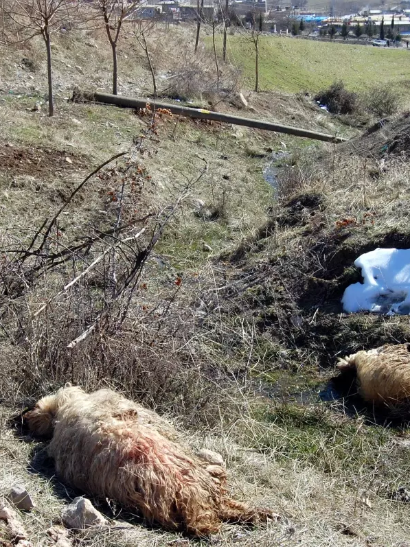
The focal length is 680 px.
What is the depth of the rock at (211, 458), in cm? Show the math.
Edge pixels: (197, 452), (225, 463)
Actual size ~ 16.1 cm
Size in the image = sqrt((225 - 197)**2 + (463 - 452)**2) = 30 px
Distance = focal length * actual size / size in the image = 680 * 16.1 / 30 = 364.9 cm
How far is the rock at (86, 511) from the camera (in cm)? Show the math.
Edge pixels: (61, 519), (106, 520)
Actual size ~ 19.5 cm
Size in the image = sqrt((106 - 61)**2 + (520 - 519)**2) = 45 px
Distance = focal length * actual size / size in the image = 680 * 19.5 / 45 = 294.7 cm
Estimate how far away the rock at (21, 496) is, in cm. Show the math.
Edge pixels: (12, 487), (31, 510)
Actual size ~ 13.1 cm
Size in the image = sqrt((31 - 12)**2 + (510 - 487)**2) = 30 px
Distance = focal length * actual size / size in the image = 680 * 13.1 / 30 = 296.9 cm
